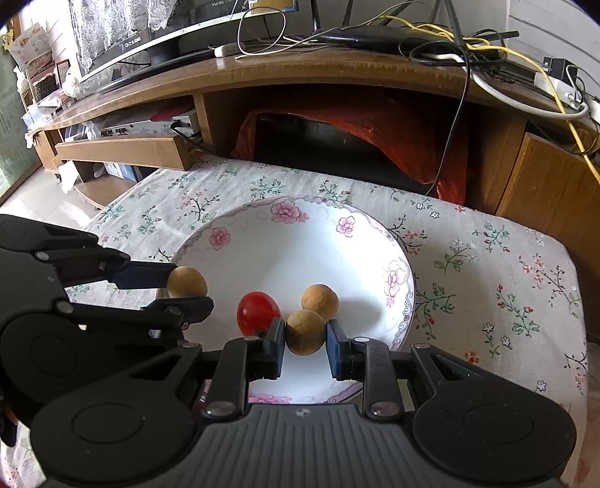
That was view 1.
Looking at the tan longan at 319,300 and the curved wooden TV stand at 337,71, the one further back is the curved wooden TV stand.
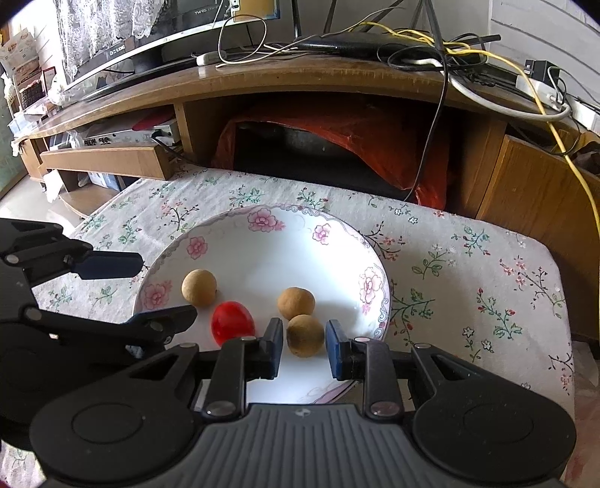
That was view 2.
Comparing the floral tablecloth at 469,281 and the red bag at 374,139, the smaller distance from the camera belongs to the floral tablecloth.
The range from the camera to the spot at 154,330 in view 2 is 0.116 metres.
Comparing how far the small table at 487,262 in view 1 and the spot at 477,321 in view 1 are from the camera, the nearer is the spot at 477,321 in view 1.
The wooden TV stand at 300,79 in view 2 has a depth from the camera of 0.245 metres.
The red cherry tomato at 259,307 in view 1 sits 0.173 metres from the camera.
